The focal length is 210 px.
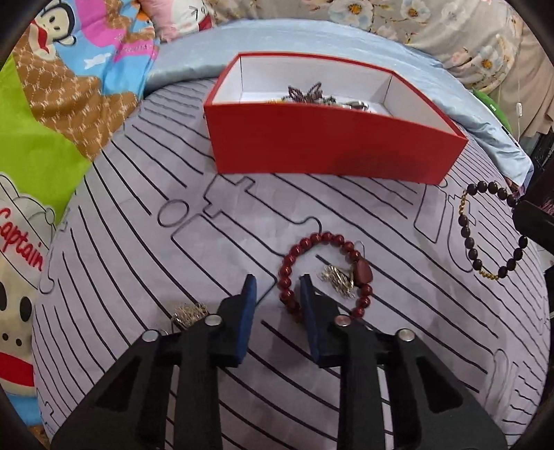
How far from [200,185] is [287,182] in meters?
0.071

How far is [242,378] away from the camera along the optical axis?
0.096 metres

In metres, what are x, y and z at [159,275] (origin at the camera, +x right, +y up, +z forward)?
(-0.078, -0.034, 0.124)

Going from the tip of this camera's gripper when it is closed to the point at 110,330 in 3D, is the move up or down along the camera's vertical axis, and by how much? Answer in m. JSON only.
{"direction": "down", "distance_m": 0.038}

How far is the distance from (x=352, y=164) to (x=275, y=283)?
0.370 feet

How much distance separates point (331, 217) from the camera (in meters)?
0.153

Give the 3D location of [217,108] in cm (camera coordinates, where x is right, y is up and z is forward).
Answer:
(-3.8, 7.5, 11.8)

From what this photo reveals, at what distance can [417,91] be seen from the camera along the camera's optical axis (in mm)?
186

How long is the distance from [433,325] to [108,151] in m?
0.373

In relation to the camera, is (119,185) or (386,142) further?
(119,185)

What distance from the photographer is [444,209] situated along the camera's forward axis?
0.535 ft

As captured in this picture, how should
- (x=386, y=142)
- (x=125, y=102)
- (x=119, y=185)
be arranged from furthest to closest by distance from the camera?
(x=125, y=102)
(x=119, y=185)
(x=386, y=142)

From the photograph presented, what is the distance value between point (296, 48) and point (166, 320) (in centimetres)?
49.3

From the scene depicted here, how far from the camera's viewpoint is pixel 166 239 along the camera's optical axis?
137 millimetres

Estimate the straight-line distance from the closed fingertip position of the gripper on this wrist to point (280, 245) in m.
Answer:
0.023

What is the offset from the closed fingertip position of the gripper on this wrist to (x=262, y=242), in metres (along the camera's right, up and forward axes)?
(-0.010, 0.023, 0.010)

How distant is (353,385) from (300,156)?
0.492ft

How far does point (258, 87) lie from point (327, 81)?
0.099 meters

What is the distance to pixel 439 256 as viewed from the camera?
0.454 feet

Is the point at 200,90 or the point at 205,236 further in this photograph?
the point at 200,90

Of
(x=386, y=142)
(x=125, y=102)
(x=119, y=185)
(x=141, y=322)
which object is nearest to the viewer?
(x=141, y=322)

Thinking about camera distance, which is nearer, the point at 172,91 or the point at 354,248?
the point at 354,248

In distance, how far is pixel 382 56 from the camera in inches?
16.76

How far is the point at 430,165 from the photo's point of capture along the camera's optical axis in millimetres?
157

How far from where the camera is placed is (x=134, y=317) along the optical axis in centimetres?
10.7

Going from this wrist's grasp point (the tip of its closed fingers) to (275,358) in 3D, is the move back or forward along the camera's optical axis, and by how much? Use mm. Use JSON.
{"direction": "back", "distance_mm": 27}

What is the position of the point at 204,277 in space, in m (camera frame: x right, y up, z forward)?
(-0.046, -0.033, 0.126)
